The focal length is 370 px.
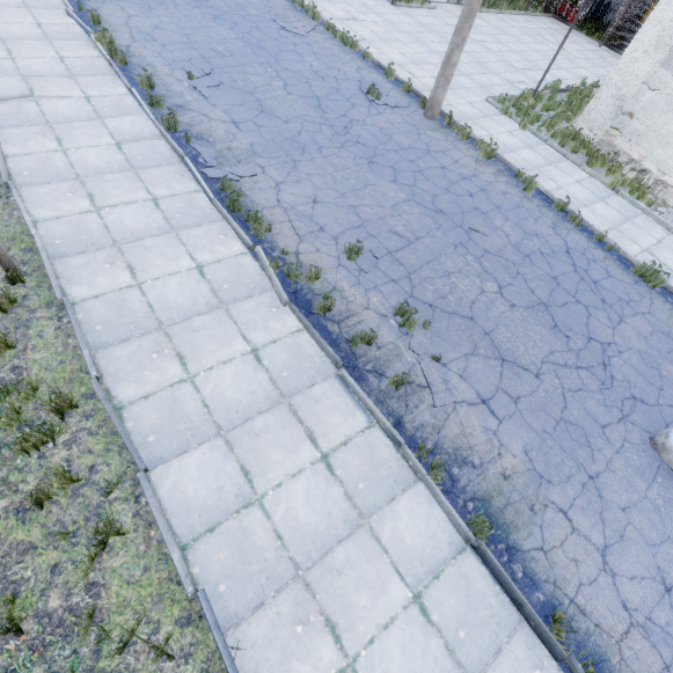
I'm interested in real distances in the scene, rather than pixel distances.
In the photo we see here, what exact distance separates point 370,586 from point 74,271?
6366 mm

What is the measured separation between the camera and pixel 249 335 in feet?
19.8

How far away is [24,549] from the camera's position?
3915 millimetres

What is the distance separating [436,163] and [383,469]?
354 inches

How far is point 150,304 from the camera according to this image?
19.7 feet

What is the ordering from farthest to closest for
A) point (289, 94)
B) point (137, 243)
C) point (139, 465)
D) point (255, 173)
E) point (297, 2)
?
point (297, 2) → point (289, 94) → point (255, 173) → point (137, 243) → point (139, 465)

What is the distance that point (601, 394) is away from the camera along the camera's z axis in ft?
22.4

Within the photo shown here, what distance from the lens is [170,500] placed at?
438cm

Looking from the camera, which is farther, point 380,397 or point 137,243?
point 137,243

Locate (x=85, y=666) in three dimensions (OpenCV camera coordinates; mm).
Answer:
(-2400, 3159, 3484)

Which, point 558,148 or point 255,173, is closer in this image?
point 255,173

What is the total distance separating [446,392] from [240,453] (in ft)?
11.1

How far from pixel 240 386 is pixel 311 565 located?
8.40 ft

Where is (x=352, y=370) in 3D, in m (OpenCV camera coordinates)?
(0.27, 0.56, 6.04)

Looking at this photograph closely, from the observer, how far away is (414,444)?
18.0ft

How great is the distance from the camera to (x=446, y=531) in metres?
4.80

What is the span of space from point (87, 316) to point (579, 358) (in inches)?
345

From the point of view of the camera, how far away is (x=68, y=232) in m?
6.54

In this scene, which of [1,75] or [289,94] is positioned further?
[289,94]

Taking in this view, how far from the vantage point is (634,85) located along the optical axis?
12106mm

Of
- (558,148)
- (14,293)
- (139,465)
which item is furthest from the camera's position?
(558,148)

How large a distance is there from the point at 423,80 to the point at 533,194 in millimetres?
6855

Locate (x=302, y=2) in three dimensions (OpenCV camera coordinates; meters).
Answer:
(-1.38, -13.81, 15.90)
